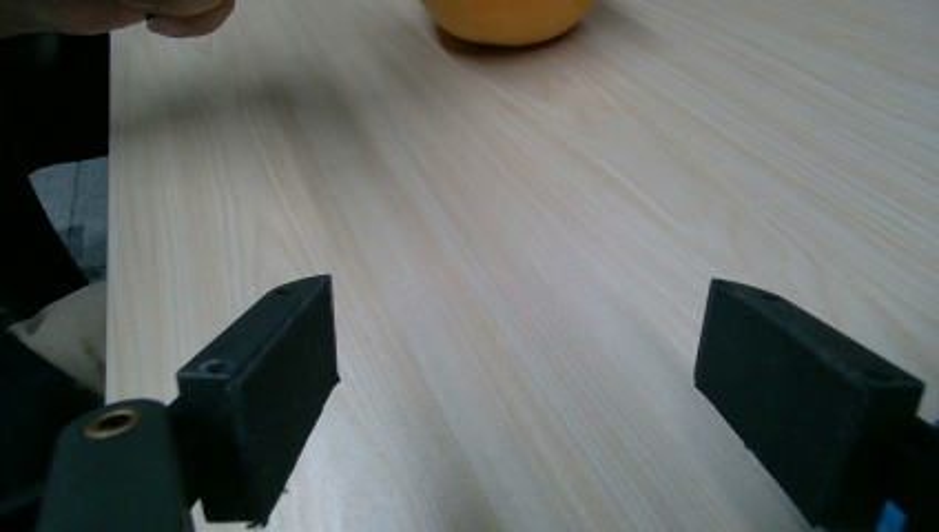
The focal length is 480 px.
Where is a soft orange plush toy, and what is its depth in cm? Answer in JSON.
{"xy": [510, 23], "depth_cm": 28.6}
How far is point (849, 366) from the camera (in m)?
0.066
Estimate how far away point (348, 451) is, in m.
0.152
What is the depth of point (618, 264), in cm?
19.0
